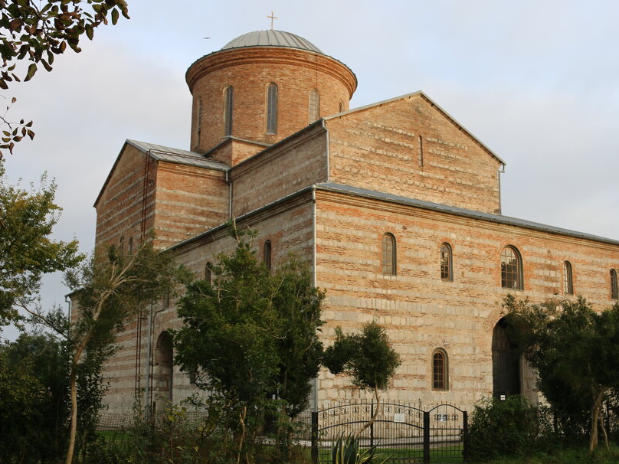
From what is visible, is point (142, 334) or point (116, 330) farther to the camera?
point (142, 334)

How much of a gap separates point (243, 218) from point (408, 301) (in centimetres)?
535

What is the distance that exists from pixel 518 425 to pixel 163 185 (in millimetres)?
15020

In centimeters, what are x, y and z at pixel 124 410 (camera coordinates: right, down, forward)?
(-628, 610, 2498)

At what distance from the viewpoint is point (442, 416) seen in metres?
18.1

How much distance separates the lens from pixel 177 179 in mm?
25278

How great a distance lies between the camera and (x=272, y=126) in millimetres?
26790

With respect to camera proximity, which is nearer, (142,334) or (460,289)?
(460,289)

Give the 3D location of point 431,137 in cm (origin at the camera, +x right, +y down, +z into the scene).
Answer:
(391, -303, 2294)

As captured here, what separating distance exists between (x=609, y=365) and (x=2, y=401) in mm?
10737

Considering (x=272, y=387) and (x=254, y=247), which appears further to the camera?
(x=254, y=247)

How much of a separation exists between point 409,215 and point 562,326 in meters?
5.19

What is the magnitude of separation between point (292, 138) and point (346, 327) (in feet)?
23.8

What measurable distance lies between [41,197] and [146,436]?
169 inches

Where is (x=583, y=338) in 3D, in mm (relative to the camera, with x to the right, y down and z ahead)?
(5413, 2095, 13851)

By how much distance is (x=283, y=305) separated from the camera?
44.1 ft

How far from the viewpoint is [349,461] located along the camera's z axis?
9.22 metres

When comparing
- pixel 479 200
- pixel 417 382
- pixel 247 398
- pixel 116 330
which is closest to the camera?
pixel 247 398

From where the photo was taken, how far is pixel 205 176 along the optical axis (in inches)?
1011

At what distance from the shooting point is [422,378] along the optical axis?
18358 mm

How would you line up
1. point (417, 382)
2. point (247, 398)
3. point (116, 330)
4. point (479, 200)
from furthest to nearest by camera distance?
1. point (479, 200)
2. point (417, 382)
3. point (116, 330)
4. point (247, 398)

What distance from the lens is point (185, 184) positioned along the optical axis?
2539 centimetres

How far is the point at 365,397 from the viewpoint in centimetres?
1734
